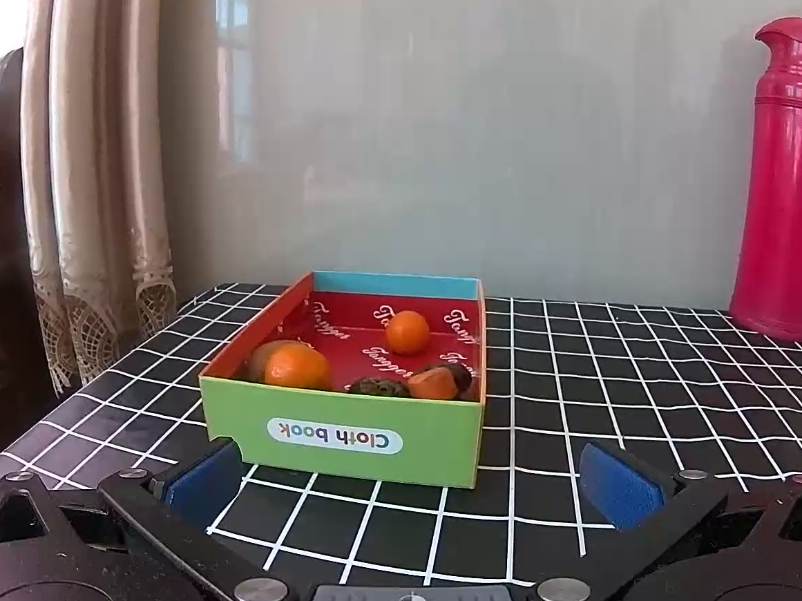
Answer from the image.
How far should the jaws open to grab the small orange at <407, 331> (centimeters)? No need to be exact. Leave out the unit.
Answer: 4
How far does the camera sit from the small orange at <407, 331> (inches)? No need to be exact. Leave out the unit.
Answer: 18
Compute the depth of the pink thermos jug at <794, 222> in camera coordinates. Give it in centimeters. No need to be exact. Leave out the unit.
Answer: 47
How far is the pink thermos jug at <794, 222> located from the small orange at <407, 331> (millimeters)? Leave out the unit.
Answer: 464
